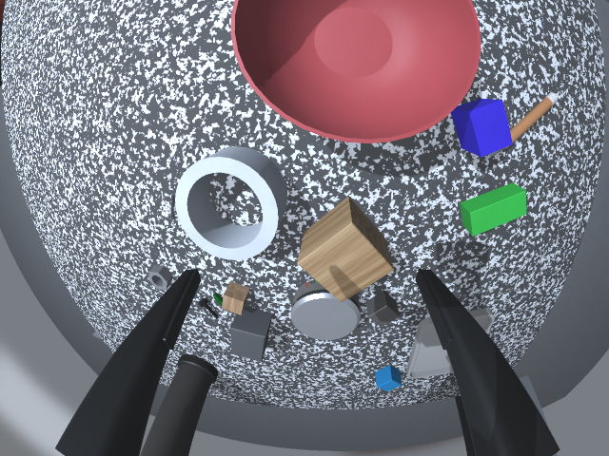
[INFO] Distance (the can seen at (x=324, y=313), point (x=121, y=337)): 53.2 cm
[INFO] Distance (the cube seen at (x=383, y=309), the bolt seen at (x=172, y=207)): 27.8 cm
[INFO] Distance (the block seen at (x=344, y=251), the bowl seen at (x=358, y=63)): 16.7 cm
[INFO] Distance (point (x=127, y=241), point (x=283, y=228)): 24.5 cm
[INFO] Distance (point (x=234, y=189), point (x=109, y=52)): 24.7 cm
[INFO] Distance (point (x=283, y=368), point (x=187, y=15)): 53.2 cm
